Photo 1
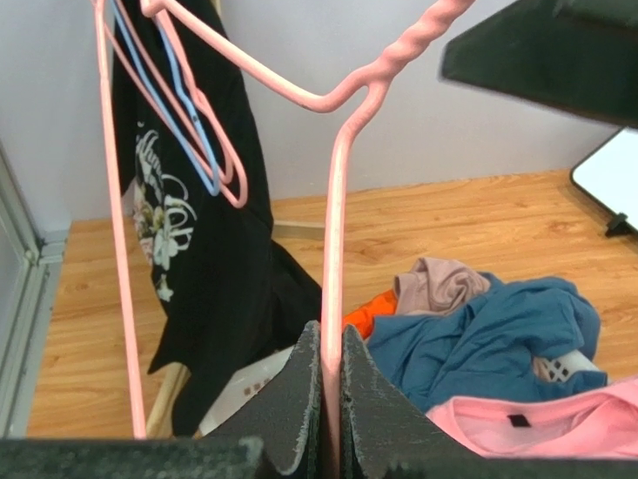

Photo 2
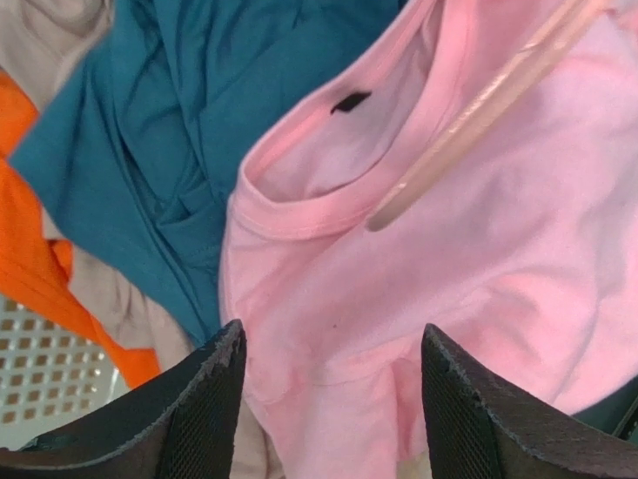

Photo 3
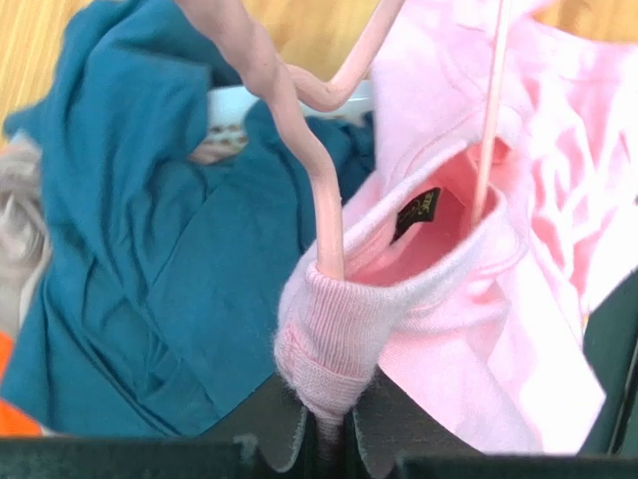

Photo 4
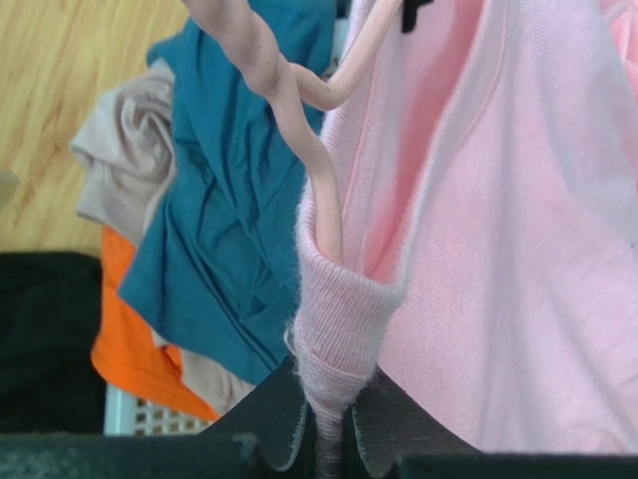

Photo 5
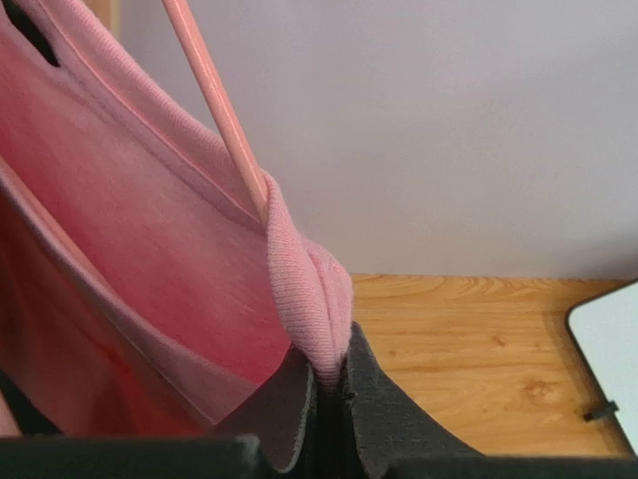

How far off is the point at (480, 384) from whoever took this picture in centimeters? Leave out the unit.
64.1

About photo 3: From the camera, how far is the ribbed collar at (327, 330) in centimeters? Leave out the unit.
9.0

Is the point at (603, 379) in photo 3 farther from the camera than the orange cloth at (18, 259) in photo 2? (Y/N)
Y.

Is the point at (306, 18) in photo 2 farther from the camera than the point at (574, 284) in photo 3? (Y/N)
N.

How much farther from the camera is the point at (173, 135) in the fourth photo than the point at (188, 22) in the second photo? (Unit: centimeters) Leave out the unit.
6.2

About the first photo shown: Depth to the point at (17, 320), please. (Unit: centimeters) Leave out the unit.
76.8

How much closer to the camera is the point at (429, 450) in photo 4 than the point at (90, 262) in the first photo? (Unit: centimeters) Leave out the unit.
73.3

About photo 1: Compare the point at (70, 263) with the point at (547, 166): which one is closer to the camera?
point at (70, 263)

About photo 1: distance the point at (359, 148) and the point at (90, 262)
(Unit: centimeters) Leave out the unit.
43.5

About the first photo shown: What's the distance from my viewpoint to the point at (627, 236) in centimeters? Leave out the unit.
84.7

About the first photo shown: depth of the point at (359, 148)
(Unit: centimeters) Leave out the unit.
89.5

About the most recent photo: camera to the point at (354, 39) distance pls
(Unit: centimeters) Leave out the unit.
36.4

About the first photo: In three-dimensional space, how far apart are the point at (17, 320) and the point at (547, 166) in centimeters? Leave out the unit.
87.2

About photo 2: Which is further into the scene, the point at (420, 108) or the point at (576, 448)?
point at (420, 108)

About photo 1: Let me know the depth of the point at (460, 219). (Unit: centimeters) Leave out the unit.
88.0

